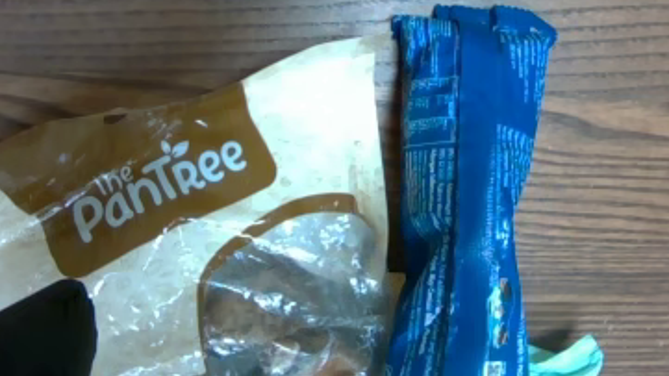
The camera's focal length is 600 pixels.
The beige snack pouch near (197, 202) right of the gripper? no
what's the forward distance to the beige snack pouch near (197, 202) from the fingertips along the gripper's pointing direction Around 8 cm forward.
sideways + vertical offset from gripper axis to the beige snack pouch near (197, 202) It's 6 cm left and 4 cm down.
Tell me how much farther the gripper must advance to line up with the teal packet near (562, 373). 9 cm or so.
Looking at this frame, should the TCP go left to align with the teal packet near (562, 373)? no
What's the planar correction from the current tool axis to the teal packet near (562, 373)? It's 6 cm right and 13 cm down.
